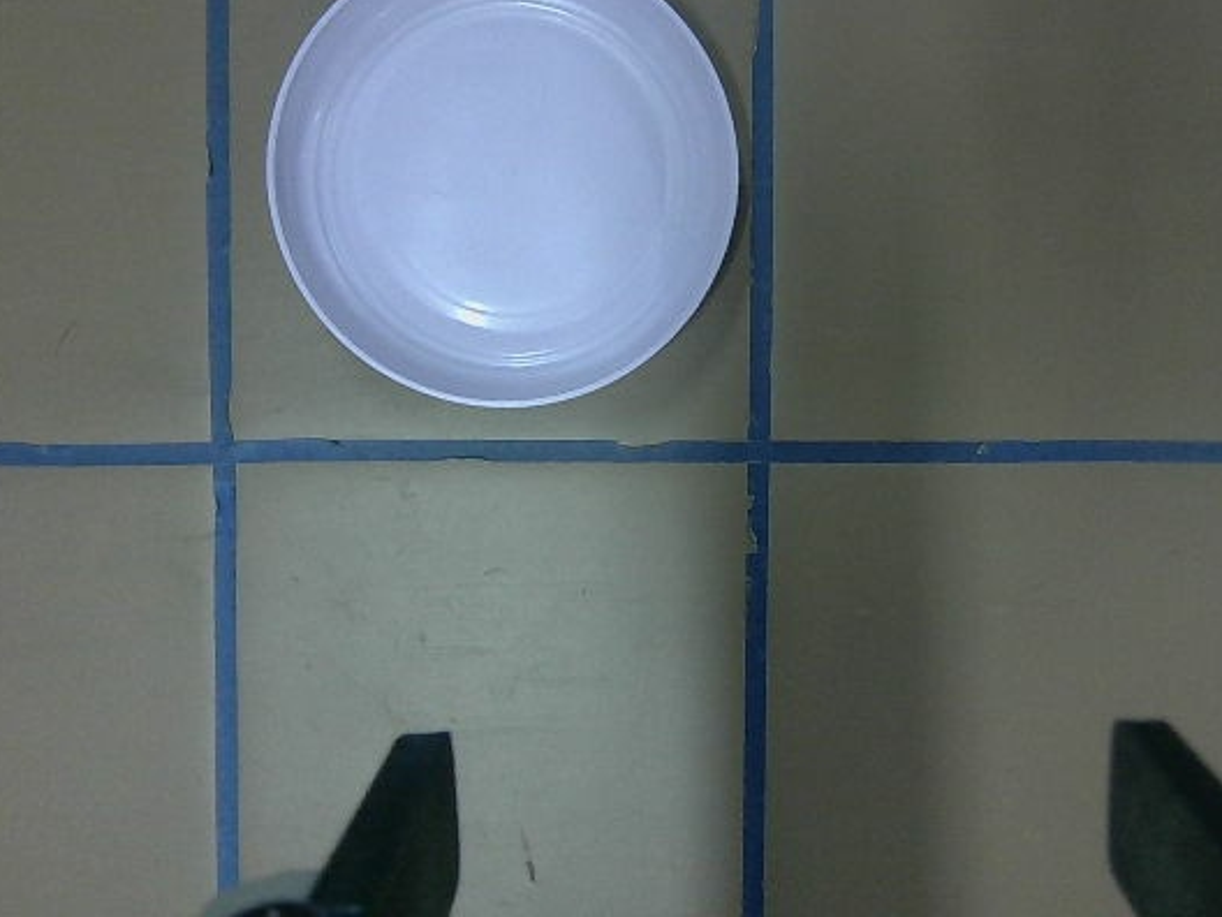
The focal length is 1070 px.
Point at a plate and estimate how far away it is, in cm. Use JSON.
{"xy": [505, 153], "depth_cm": 47.8}
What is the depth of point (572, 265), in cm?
48.1
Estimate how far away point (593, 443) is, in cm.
49.2
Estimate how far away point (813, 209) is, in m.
0.489
